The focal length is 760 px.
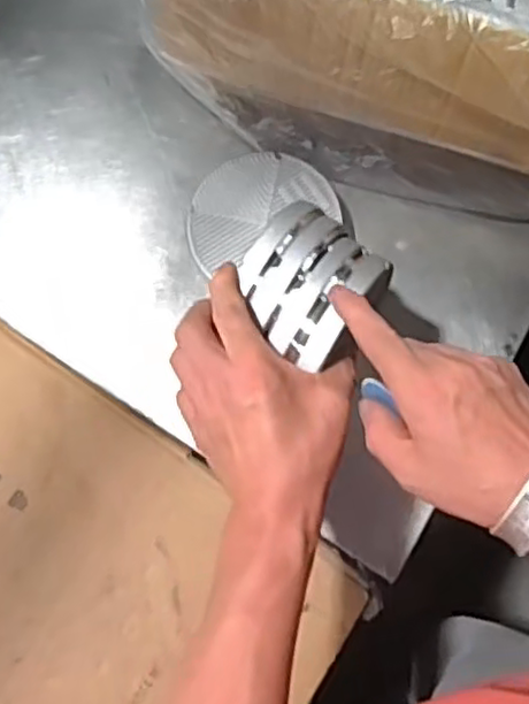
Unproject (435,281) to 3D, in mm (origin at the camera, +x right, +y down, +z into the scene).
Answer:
(157, -66, 688)

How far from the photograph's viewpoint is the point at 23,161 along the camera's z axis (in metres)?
0.709

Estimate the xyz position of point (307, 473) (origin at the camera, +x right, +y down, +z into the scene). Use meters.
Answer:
(0.025, 0.065, 0.439)

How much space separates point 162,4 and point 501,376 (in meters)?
0.398

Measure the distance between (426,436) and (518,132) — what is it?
29.7 cm

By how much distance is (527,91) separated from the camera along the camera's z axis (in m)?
0.534

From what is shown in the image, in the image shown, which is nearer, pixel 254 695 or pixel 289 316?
pixel 254 695

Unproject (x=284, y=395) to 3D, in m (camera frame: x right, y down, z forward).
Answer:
(0.012, 0.023, 0.448)

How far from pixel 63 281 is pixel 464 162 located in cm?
37.7

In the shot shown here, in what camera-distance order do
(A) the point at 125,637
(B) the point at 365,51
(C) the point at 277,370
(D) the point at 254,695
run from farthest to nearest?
1. (A) the point at 125,637
2. (B) the point at 365,51
3. (C) the point at 277,370
4. (D) the point at 254,695

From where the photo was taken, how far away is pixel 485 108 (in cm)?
55.7

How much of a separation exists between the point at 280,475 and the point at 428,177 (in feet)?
1.133

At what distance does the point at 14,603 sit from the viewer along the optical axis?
2.205ft

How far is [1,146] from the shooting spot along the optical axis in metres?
0.711

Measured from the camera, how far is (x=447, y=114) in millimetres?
576

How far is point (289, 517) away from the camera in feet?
1.414

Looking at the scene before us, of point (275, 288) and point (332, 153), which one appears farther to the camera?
point (332, 153)

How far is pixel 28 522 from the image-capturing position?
68.6 cm

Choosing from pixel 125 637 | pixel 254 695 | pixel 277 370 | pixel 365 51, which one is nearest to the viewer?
pixel 254 695

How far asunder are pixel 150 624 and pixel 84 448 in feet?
0.503

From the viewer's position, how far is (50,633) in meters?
0.671

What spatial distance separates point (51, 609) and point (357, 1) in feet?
1.787

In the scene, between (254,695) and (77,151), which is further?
(77,151)
